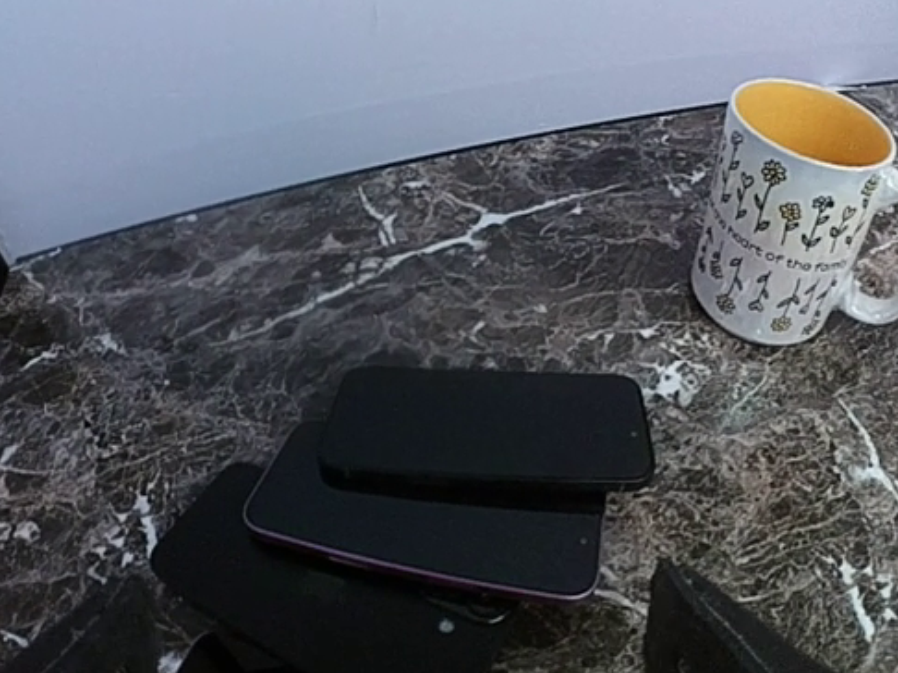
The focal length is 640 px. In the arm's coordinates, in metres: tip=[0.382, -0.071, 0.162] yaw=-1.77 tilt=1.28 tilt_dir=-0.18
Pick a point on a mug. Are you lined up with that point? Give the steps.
Mug: pixel (802, 178)
Going straight down, the gripper lands: below the image
Gap right in the image ≈ 0.173 m
Gap up in the image ≈ 0.167 m
Image right, in the arm's axes = (cos(yaw), sin(yaw)) = (cos(-1.77), sin(-1.77)) = (-0.198, -0.980)
Image up, in the arm's axes = (-sin(yaw), cos(yaw)) = (0.980, -0.198)
Move = gap right × image right + gap up × image up = 0.173 × (-0.198, -0.980) + 0.167 × (0.980, -0.198) = (0.129, -0.203) m
Target = tip + move = (0.382, -0.071) + (0.129, -0.203) = (0.511, -0.274) m
Distance to move = √(0.129² + (-0.203)²) = 0.241 m
Lined up (within 0.02 m)? 0.241 ≥ 0.02, so no
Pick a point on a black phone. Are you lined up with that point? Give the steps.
Black phone: pixel (503, 551)
Going straight down, the gripper lands: below the image
Gap right in the image ≈ 0.028 m
Gap up in the image ≈ 0.068 m
Image right, in the arm's axes = (cos(yaw), sin(yaw)) = (cos(-1.77), sin(-1.77)) = (-0.198, -0.980)
Image up, in the arm's axes = (-sin(yaw), cos(yaw)) = (0.980, -0.198)
Move = gap right × image right + gap up × image up = 0.028 × (-0.198, -0.980) + 0.068 × (0.980, -0.198) = (0.061, -0.041) m
Target = tip + move = (0.382, -0.071) + (0.061, -0.041) = (0.443, -0.112) m
Distance to move = √(0.061² + (-0.041)²) = 0.073 m
Lined up (within 0.02 m)? 0.073 ≥ 0.02, so no
